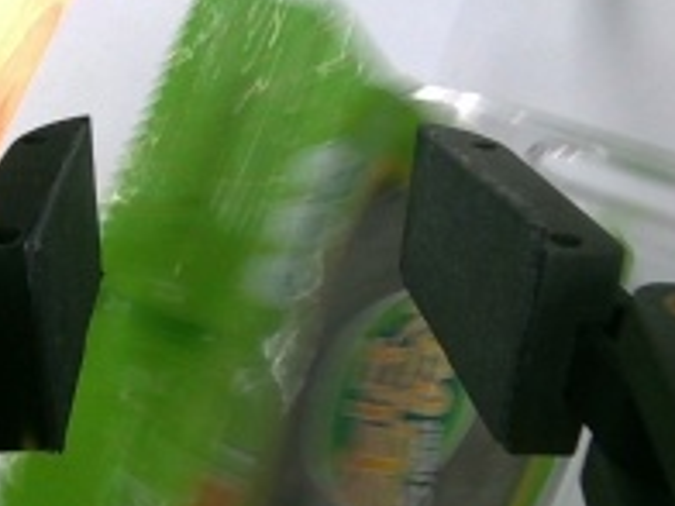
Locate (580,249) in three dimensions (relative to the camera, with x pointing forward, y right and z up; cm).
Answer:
(8.3, 2.5, 0.1)

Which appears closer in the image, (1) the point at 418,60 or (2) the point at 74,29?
(1) the point at 418,60

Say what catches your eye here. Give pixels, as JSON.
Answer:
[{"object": "blurred packet", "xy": [249, 356]}]

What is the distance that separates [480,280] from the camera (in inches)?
3.81

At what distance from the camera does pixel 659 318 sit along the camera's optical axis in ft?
0.258

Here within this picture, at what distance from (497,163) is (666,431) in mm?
41

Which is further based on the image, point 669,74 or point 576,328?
point 669,74

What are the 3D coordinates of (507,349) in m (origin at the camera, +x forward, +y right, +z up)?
(0.090, 0.019, -0.011)

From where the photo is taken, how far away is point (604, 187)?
0.239m

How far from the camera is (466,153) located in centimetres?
10.3

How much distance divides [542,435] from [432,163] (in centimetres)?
3.8

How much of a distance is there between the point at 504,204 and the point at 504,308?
0.012 m

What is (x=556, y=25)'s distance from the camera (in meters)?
0.251

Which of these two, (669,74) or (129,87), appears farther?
(129,87)

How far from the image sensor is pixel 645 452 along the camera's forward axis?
0.253 ft

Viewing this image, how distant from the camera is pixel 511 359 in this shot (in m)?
0.090

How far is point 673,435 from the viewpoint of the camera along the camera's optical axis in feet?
0.224

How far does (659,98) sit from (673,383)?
19.2cm
